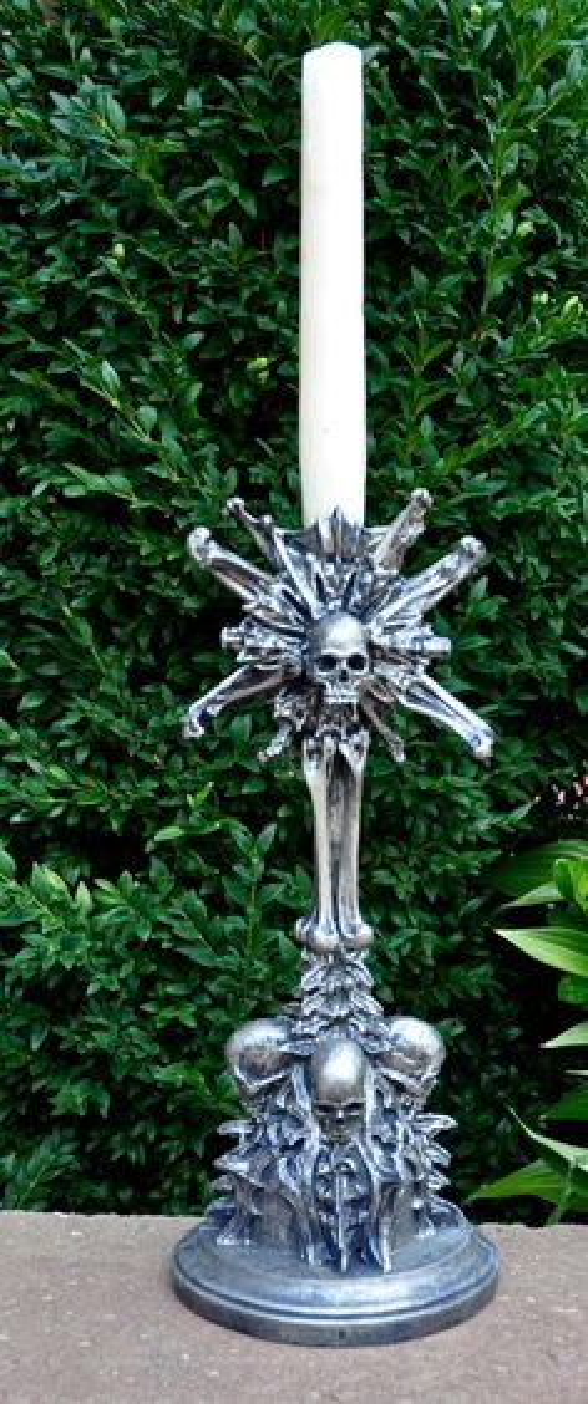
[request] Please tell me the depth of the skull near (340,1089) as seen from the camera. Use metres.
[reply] 0.948 metres
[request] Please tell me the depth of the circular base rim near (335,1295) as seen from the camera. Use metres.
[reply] 0.934 metres
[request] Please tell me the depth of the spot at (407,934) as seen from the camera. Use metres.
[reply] 1.271 metres
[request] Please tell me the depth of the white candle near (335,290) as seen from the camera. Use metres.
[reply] 0.962 metres
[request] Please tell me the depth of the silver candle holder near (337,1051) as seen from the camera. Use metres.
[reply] 0.956 metres
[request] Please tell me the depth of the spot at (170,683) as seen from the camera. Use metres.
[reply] 1.287 metres
